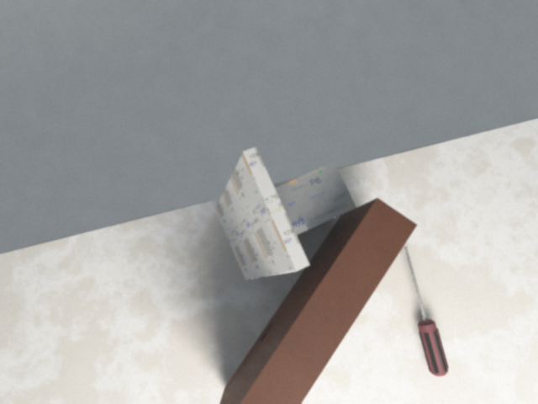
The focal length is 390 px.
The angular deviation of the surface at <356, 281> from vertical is 90°.
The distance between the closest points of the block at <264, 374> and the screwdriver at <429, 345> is 3.9 centimeters.
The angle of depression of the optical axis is 83°.
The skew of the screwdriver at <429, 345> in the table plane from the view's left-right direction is 77°.
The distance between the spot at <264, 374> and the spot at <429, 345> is 20.6 centimeters.
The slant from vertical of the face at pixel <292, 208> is 90°.
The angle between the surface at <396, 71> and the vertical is 90°.
